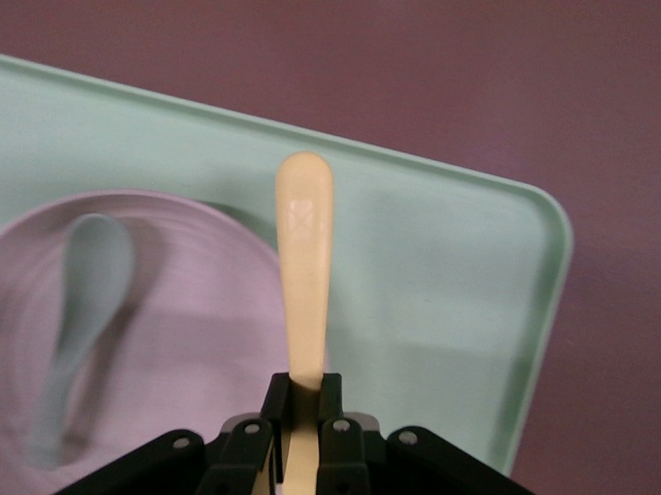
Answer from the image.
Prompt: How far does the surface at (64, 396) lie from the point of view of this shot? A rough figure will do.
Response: 205 millimeters

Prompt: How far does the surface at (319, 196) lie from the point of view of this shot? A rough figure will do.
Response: 117 millimeters

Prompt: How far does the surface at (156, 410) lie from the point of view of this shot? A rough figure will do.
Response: 226 millimeters

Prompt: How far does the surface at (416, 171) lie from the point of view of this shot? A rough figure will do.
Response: 227 millimeters

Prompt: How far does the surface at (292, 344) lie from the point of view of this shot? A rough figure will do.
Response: 143 millimeters

